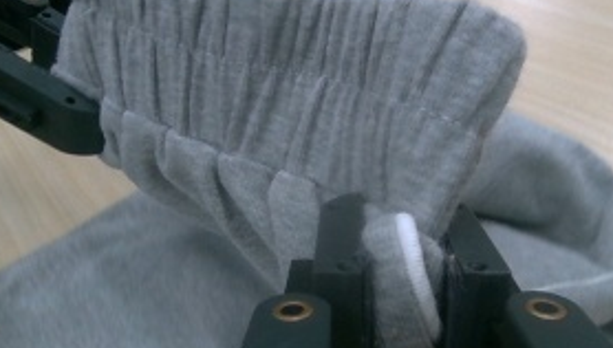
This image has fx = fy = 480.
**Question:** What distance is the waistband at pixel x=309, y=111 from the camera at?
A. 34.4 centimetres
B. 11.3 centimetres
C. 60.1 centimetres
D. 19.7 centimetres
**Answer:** B.

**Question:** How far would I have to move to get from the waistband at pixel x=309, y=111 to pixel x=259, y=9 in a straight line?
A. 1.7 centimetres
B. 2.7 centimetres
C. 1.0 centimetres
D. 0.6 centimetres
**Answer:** B.

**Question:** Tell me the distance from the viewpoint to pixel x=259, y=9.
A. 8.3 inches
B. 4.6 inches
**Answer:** B.

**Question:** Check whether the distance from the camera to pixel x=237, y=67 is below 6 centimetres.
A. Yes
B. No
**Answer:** B.

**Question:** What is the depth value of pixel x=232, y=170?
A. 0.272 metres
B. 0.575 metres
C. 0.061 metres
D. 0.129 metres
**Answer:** D.

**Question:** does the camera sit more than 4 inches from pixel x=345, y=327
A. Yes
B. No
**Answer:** B.

